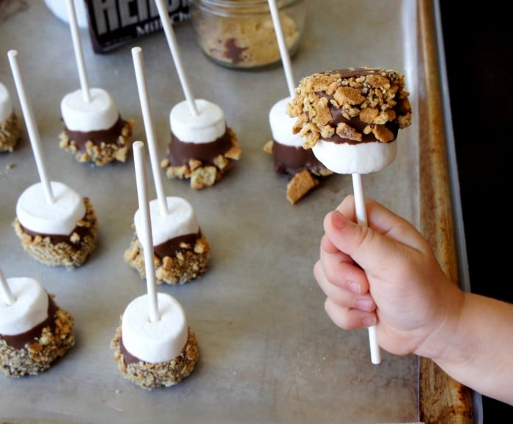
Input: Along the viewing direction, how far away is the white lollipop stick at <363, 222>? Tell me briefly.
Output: Somewhere near 48.6cm.
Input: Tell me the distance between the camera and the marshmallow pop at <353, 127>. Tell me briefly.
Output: The marshmallow pop at <353, 127> sits about 45.1cm away.
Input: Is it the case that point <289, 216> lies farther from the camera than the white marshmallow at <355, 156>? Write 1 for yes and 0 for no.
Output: 1
